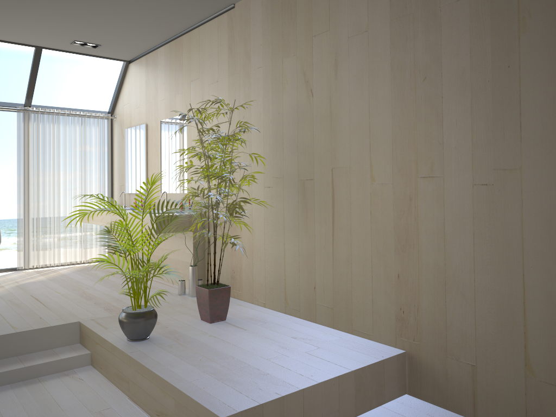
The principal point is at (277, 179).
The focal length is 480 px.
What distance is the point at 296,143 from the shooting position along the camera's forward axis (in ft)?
12.5

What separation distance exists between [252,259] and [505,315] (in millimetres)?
2252

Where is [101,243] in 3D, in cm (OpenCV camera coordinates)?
(-248, 90, 677)

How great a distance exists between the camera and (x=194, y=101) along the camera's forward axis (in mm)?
5102

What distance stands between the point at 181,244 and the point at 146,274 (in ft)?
5.59

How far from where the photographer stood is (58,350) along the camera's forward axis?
359cm

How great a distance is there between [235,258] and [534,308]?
267 cm

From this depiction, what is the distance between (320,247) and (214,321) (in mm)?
992

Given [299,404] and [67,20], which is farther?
[67,20]

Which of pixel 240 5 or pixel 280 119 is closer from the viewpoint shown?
pixel 280 119

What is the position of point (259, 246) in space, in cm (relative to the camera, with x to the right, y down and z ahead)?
(-16, 59, 419)

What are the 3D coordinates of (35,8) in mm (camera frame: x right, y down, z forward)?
(-2300, -1625, 4560)

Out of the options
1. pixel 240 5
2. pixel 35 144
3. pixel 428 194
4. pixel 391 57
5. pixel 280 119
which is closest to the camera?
pixel 428 194

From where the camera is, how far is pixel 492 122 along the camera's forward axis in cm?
257

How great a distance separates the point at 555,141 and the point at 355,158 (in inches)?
50.6

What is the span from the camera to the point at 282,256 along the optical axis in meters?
3.95

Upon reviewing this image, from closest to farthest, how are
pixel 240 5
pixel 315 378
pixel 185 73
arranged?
pixel 315 378 → pixel 240 5 → pixel 185 73

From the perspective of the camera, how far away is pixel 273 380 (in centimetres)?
257

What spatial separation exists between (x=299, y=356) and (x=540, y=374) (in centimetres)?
129

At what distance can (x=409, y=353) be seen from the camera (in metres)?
2.98

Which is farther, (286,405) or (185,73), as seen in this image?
(185,73)

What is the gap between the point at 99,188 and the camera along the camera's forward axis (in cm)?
671

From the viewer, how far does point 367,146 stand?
10.7ft
